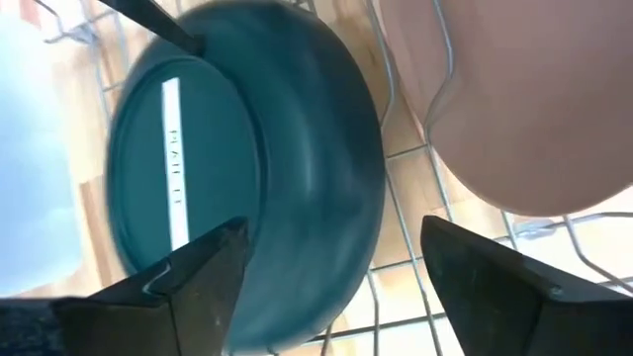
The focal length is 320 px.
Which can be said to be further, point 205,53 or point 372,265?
point 372,265

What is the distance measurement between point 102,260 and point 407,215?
24.1 cm

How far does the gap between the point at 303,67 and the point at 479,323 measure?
4.25 inches

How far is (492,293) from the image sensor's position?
72mm

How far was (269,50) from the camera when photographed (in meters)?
0.13

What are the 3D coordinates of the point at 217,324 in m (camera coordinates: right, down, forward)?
(-0.025, 0.037, 0.080)

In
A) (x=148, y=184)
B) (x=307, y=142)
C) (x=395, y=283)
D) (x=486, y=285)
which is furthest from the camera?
(x=395, y=283)

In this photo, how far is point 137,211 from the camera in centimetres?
17.4

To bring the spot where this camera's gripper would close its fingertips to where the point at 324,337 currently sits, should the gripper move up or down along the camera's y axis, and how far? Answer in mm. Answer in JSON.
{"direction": "down", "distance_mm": 84}

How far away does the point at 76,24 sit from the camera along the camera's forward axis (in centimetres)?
27.9

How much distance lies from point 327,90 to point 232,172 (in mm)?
54

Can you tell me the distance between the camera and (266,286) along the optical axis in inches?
5.14

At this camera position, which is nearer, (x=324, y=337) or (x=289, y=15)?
(x=289, y=15)

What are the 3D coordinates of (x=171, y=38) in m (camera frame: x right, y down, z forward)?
(-0.063, -0.060, 0.139)

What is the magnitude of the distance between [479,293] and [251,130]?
95mm

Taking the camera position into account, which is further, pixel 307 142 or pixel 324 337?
pixel 324 337

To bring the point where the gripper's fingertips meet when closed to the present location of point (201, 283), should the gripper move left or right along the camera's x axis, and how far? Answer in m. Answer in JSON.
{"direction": "left", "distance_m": 0.035}

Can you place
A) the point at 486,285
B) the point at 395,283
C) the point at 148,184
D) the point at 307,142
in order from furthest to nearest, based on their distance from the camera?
the point at 395,283 > the point at 148,184 > the point at 307,142 > the point at 486,285

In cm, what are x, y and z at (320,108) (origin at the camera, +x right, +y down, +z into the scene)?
(0.2, -2.7, 13.1)

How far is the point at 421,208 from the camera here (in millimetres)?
195

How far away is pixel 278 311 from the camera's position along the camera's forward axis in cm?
13.4

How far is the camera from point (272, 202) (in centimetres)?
12.8

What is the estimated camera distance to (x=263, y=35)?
0.451ft

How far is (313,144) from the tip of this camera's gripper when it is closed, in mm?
38

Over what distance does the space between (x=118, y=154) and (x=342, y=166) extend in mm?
131

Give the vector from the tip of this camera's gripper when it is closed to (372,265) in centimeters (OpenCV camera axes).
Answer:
(2.5, 3.8, 9.3)

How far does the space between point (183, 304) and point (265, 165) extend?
73 millimetres
